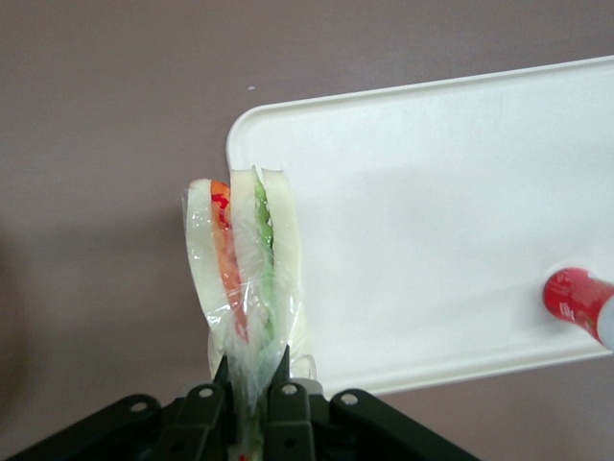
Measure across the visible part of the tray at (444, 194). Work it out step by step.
True size ≈ 27.6 cm
Opposite edges: (417, 85), (459, 379)
Apparent size = √((459 − 417)² + (379 − 85)²) = 297 px
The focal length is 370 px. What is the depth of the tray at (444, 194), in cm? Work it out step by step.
Distance from the camera = focal length × true size / apparent size = 370 × 27.6 / 297 = 34.4 cm
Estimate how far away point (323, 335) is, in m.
0.34
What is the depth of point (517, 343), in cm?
35.7
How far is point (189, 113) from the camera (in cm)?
30.5
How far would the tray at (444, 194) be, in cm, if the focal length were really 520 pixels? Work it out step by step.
Distance from the camera = focal length × true size / apparent size = 520 × 27.6 / 297 = 48.3 cm
